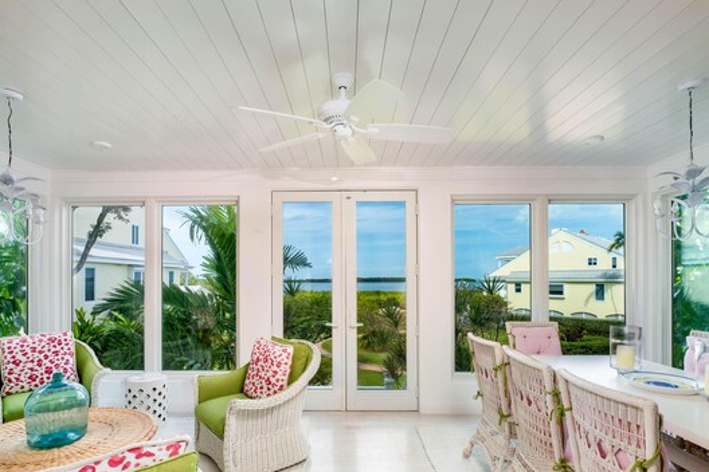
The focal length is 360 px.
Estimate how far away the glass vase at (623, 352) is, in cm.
230.3
